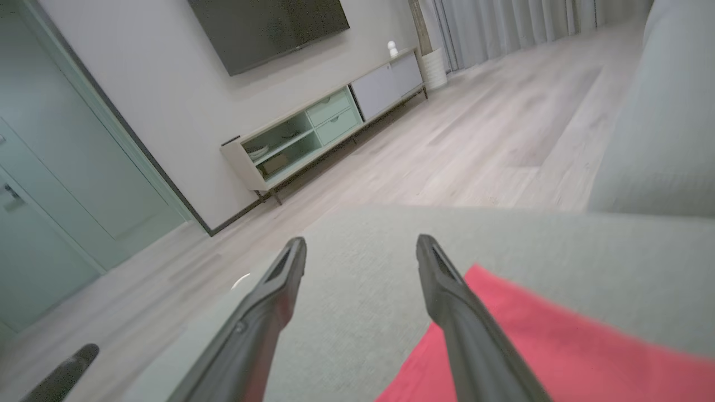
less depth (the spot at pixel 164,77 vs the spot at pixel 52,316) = spot at pixel 164,77
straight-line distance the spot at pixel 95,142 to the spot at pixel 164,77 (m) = 1.12
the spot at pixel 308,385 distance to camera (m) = 0.23
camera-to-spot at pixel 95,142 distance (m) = 2.20
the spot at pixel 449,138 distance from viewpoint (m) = 1.64
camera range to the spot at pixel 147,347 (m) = 1.17
